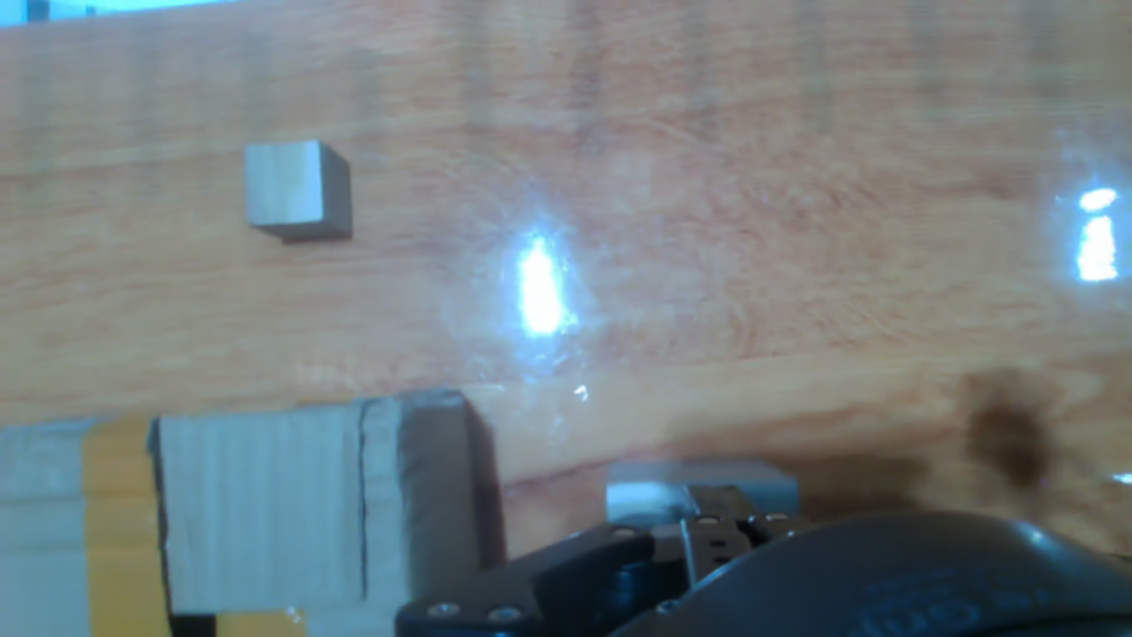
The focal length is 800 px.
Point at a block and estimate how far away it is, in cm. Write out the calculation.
Pixel: (296, 174)
Edges: (247, 194), (349, 187)
Size in the image = √((349 - 247)² + (194 - 187)²) = 102 px
Physical size ≈ 3.8 cm
Distance from the camera = focal length × physical size / size in the image = 800 × 3.8 / 102 = 29.8 cm
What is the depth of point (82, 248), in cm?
32.6
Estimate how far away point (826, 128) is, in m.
0.319
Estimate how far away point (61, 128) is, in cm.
33.0
